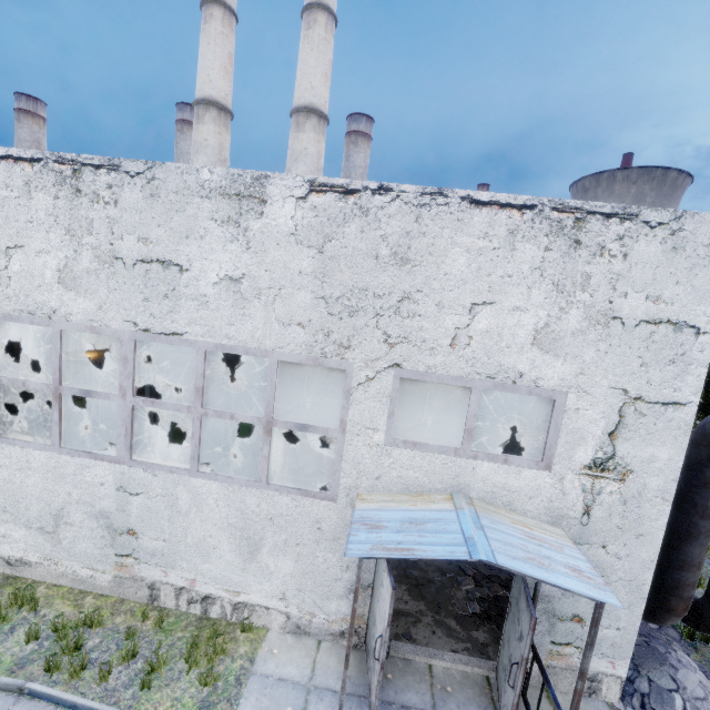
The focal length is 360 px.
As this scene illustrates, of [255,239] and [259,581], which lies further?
[259,581]

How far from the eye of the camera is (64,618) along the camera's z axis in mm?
6324

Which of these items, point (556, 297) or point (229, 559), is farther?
point (229, 559)

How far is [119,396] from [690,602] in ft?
35.0

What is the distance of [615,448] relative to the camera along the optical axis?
5.53 m

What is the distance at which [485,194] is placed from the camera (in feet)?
17.3

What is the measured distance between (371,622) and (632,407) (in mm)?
5541

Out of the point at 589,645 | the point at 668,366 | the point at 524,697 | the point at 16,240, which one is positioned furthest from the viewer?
the point at 16,240

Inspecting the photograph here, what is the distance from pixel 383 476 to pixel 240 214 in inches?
193

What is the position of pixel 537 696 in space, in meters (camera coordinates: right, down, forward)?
(3.09, 5.77, 6.00)

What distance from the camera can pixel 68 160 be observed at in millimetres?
5891

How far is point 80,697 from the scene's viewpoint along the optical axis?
507cm

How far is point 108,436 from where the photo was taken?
13.4 metres

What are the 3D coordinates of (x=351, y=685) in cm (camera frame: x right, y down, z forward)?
(-6, 540, 581)

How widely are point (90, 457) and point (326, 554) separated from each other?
4711 millimetres

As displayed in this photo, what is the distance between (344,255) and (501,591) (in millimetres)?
8135

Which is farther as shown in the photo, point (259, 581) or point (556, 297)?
point (259, 581)

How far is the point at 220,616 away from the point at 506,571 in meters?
6.63

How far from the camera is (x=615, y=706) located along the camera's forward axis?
600 centimetres

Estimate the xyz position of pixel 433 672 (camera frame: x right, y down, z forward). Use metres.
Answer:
(1.36, 5.53, 6.18)

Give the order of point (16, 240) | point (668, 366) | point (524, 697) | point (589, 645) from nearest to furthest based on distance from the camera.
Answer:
point (589, 645) < point (668, 366) < point (524, 697) < point (16, 240)

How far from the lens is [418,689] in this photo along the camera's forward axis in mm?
5871

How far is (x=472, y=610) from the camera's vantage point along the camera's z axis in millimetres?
7398
